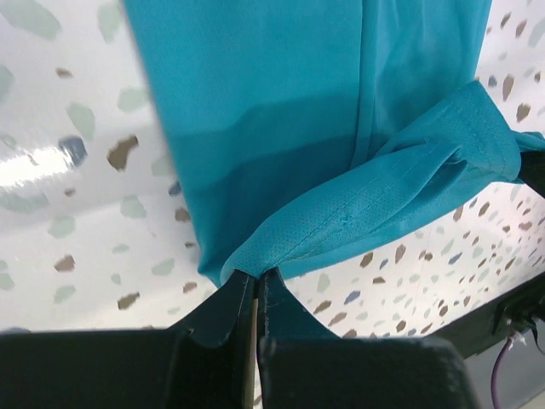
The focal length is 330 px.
What depth would a depth sensor at the camera report for point <410, 325>?

About 15.3in.

What depth would a depth sensor at the camera report for point <392, 271>?

About 12.5in.

What depth would a depth sensor at the camera report for point <478, 131>?

About 7.1in.

What depth would a depth sensor at the camera report for point <521, 231>?

About 15.6in.

What depth would a depth sensor at the camera report for point <330, 239>?

About 5.6in.

What depth would a depth sensor at the camera report for point <320, 283>?

About 11.0in.

From the camera, how far is point <47, 354>?

About 1.2in.

